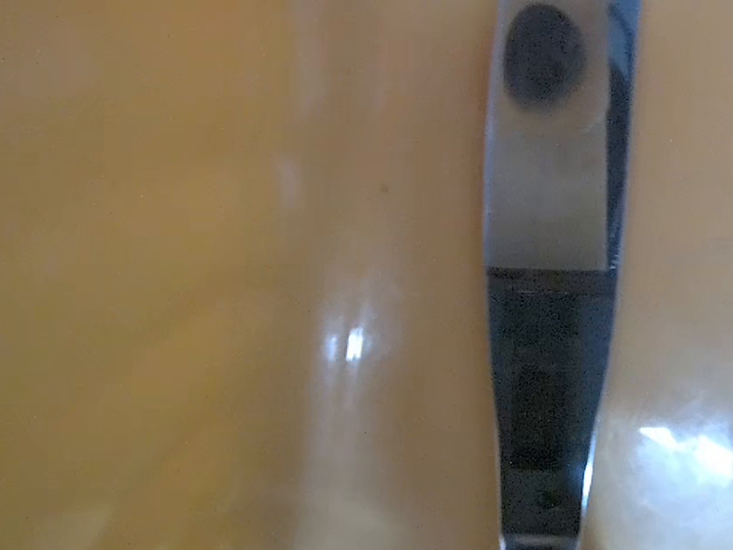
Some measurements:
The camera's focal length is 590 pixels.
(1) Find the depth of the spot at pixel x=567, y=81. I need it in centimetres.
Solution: ~6.0 cm.
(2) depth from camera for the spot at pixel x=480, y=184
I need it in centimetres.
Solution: ~6.7 cm.
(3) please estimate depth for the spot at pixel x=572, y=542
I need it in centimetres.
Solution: ~8.0 cm.
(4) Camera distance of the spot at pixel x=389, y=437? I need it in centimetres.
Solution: ~8.2 cm.
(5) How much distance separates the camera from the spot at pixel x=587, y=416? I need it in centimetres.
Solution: ~7.3 cm.
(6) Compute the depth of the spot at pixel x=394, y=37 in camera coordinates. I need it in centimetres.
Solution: ~6.4 cm.
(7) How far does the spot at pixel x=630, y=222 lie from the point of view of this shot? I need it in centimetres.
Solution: ~6.3 cm.
